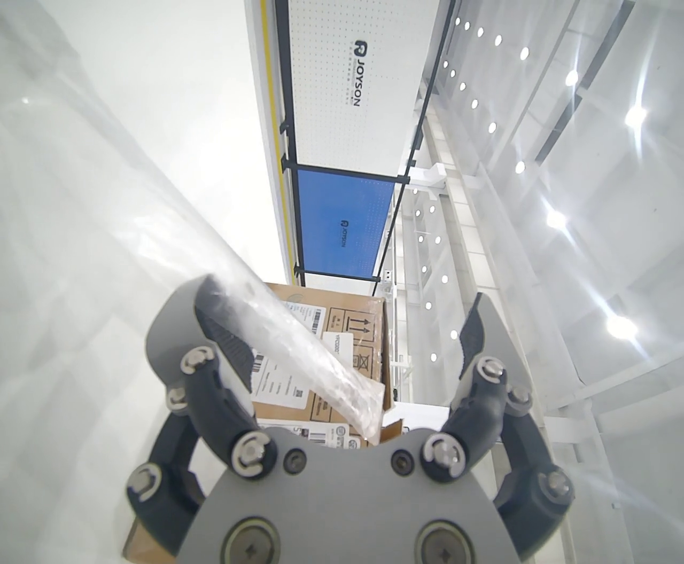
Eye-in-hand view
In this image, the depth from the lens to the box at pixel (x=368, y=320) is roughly 0.26 metres.
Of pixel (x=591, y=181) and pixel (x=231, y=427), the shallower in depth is pixel (x=231, y=427).
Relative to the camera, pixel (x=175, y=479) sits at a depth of 0.07 metres.
